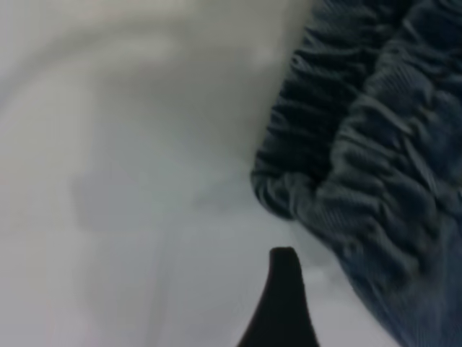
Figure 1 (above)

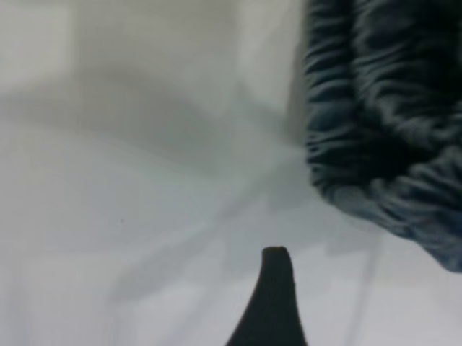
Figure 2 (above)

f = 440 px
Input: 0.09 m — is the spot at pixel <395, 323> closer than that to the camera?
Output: no
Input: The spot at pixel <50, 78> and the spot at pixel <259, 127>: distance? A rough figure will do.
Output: 0.06 m
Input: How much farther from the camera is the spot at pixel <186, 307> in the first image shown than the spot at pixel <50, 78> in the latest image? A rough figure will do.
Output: 0.03 m
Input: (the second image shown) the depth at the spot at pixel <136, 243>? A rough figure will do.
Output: 0.13 m
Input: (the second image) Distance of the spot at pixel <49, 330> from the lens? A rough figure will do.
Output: 0.13 m
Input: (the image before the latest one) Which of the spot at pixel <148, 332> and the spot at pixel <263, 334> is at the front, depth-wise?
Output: the spot at pixel <263, 334>
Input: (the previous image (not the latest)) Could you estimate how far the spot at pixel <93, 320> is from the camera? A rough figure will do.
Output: 0.15 m
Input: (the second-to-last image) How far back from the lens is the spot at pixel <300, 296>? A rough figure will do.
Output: 0.10 m
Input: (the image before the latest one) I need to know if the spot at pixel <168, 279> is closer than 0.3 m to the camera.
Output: yes
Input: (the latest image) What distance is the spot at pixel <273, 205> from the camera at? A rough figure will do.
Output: 0.14 m
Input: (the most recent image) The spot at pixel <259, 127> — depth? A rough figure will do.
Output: 0.13 m
